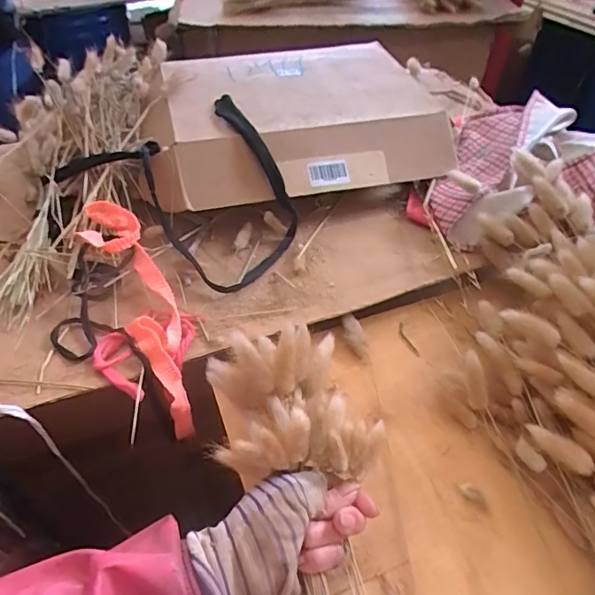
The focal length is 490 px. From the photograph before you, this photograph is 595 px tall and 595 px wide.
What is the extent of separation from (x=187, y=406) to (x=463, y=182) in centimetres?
38.7

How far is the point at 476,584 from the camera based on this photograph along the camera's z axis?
1.200 feet

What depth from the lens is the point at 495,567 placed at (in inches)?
14.66

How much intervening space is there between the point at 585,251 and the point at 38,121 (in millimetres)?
662

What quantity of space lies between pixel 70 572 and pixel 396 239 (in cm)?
44.9

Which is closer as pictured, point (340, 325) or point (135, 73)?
point (340, 325)

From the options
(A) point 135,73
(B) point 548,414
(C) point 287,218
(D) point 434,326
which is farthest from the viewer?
(A) point 135,73

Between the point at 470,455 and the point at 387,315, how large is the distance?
0.171 meters

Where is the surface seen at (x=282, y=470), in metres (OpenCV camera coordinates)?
(-0.011, 0.125, 0.356)

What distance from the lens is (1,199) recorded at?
60.4 centimetres

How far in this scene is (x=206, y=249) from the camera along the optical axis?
0.586 m

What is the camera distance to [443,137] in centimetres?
60.2

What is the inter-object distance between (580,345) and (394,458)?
0.605 feet

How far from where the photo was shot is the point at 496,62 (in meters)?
1.364

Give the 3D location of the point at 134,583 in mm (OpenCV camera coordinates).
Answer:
(-97, 170, 292)

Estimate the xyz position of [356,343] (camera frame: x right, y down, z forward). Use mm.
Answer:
(60, 46, 499)

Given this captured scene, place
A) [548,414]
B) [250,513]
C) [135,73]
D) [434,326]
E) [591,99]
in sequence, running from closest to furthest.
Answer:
1. [250,513]
2. [548,414]
3. [434,326]
4. [135,73]
5. [591,99]

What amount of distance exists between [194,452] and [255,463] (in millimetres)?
375

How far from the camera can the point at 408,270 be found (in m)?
0.537

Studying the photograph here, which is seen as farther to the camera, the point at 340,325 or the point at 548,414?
the point at 340,325

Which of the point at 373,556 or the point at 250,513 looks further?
the point at 373,556

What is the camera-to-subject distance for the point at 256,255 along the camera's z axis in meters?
0.568

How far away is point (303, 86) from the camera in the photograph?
0.631 meters
